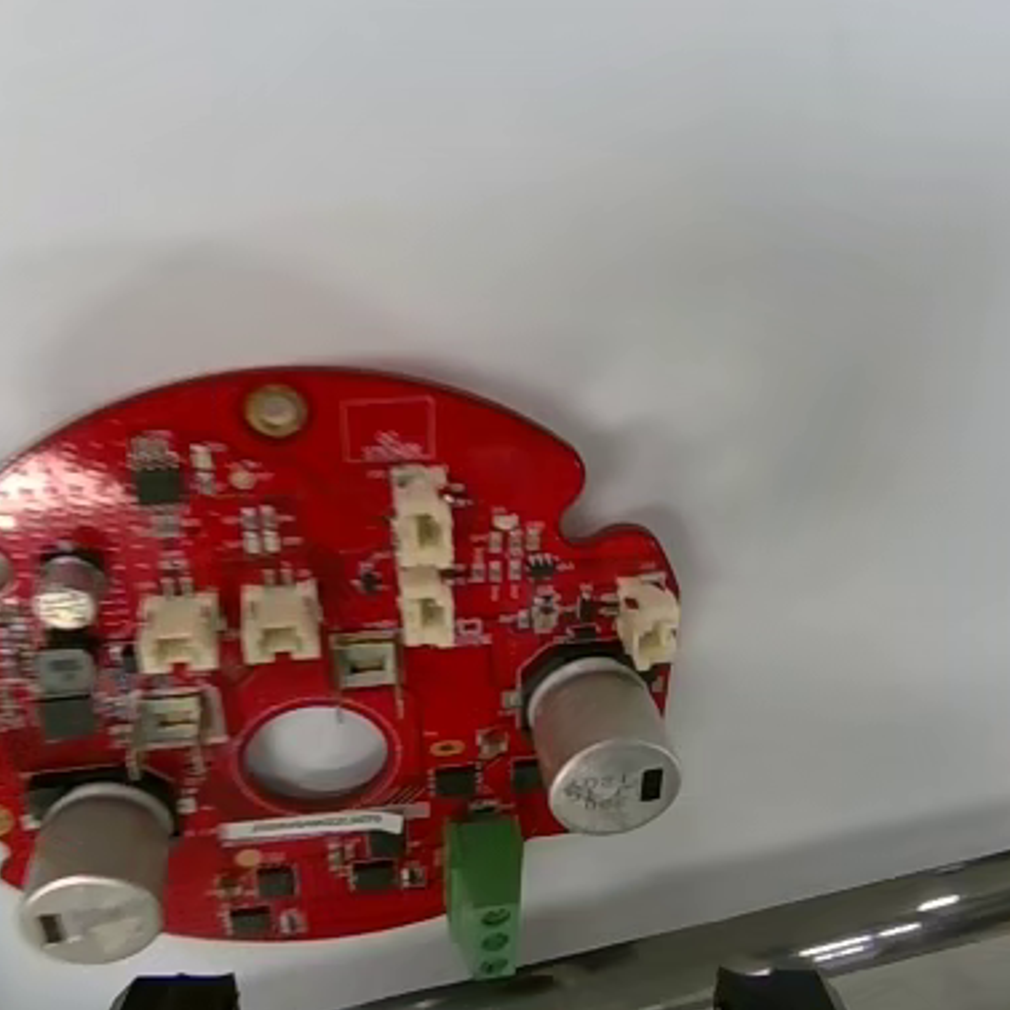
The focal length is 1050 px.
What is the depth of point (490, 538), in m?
0.120
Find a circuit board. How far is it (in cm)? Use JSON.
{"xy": [228, 557], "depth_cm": 11.6}
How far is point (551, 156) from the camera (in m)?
0.118
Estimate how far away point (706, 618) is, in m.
0.143
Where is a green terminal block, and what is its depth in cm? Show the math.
Pixel: (482, 872)
Endpoints: (483, 818), (483, 979)
Apparent size = 979 - 818 = 161 px
True size ~ 2.1 cm
Depth = focal length * true size / apparent size = 1050 * 2.1 / 161 = 13.7 cm
